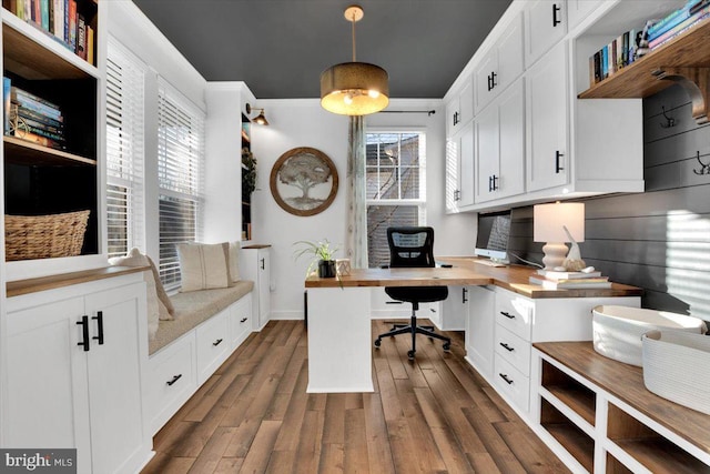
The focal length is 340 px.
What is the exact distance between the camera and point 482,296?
259cm

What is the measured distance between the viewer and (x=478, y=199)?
10.6 feet

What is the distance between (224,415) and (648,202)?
2.71m

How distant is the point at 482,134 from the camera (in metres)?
3.10

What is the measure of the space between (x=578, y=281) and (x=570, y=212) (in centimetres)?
41

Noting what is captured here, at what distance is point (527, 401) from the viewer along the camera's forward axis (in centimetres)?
193

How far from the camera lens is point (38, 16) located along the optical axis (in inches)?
50.9

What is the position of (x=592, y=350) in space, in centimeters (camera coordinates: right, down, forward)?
(122, 58, 174)

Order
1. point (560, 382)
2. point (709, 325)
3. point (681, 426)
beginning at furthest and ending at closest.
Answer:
point (560, 382) → point (709, 325) → point (681, 426)

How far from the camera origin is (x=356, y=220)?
163 inches

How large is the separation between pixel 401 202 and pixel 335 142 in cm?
112

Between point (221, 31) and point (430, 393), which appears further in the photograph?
point (221, 31)

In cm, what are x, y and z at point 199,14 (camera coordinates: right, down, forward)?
(-116, -165, 253)

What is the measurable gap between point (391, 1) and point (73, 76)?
1996mm

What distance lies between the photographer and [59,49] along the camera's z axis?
134 cm

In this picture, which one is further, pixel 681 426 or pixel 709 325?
pixel 709 325

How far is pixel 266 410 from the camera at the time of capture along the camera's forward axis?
2.10m

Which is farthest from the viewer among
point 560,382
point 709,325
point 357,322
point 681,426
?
point 357,322

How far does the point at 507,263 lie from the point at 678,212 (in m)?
1.50

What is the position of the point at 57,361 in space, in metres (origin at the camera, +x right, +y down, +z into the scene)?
(-1.02, 0.42, 1.16)

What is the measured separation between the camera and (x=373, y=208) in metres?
4.38

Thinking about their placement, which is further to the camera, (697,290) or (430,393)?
(430,393)

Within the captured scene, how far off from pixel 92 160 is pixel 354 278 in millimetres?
1533
